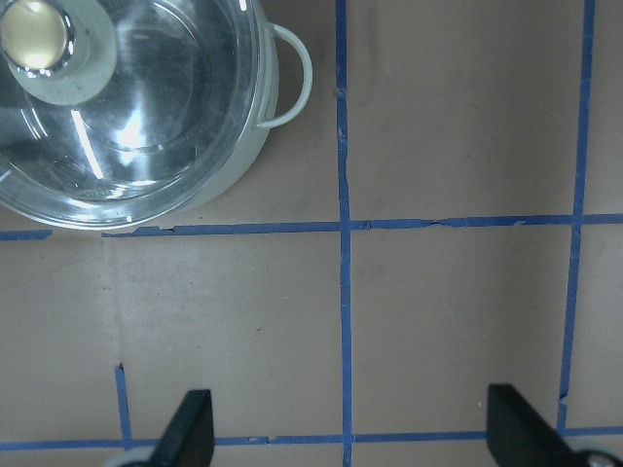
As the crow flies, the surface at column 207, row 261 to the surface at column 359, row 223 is 0.16 m.
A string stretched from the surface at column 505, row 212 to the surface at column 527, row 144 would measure 0.07 m.
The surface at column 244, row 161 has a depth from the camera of 0.37 m.
